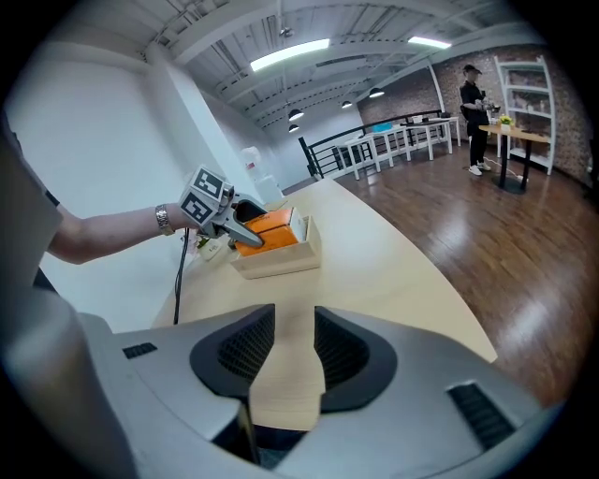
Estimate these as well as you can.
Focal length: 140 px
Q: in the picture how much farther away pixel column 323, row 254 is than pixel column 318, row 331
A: ~25.4 centimetres
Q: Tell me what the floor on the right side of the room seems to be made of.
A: Dark brown wood
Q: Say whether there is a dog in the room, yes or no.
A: No, there is no dog in view.
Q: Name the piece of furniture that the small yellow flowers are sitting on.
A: The small round-topped table
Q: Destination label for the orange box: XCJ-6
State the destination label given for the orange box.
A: The destination label for the orange box is XCJ-6.
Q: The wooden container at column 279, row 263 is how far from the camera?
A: ~33.4 centimetres
